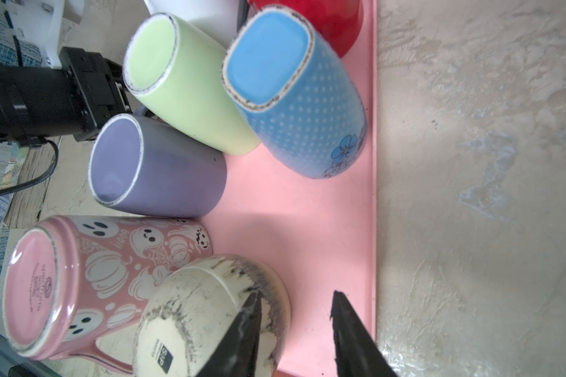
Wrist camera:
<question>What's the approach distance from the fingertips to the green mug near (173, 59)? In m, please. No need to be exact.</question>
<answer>About 0.11 metres.</answer>
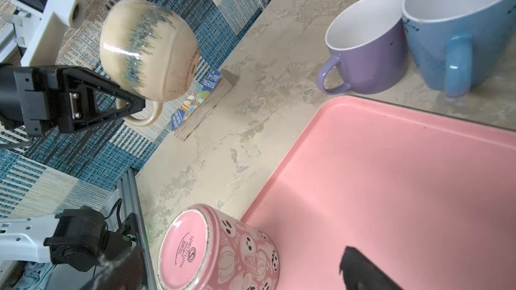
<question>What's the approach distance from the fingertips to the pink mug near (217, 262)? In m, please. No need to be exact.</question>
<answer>About 0.06 metres.</answer>
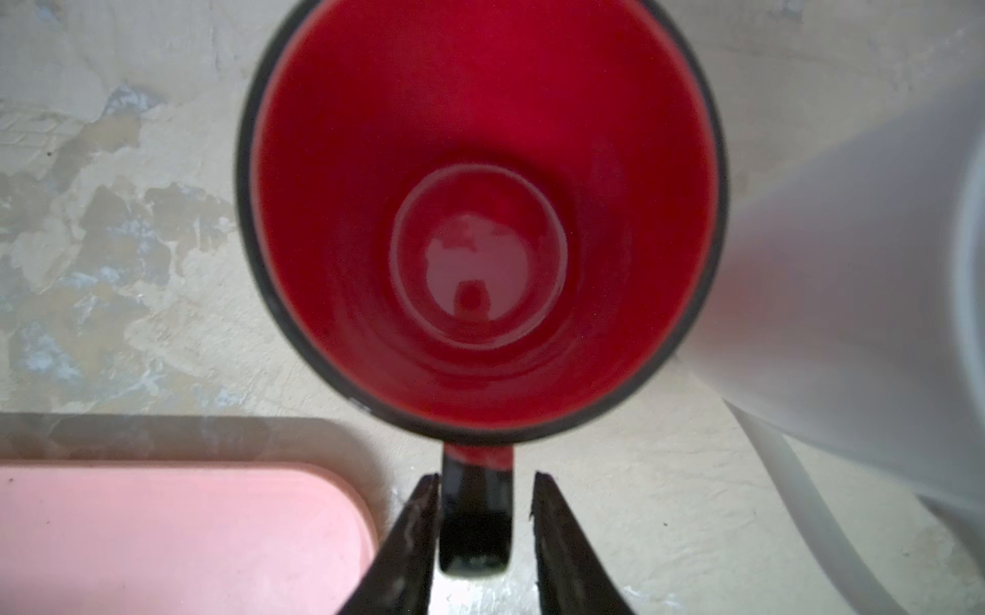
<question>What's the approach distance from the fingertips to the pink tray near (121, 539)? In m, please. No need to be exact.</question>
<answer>About 0.02 metres.</answer>
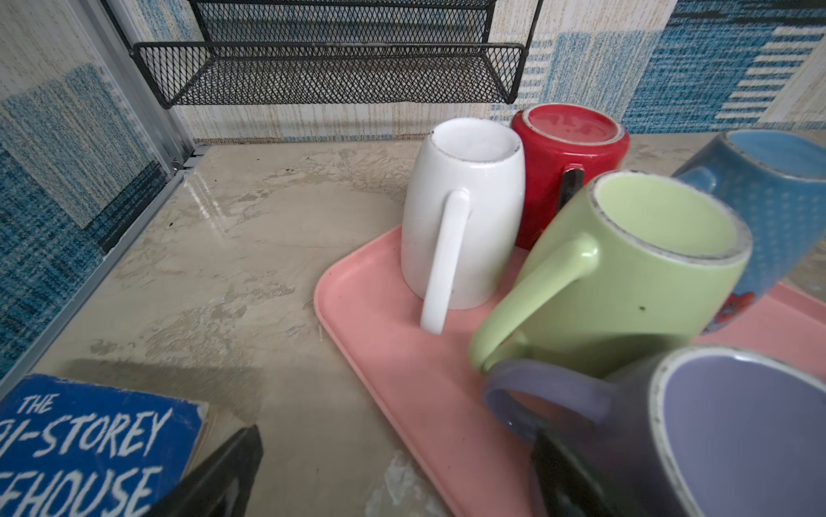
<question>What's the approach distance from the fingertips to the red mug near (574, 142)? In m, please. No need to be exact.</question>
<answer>About 0.14 metres.</answer>
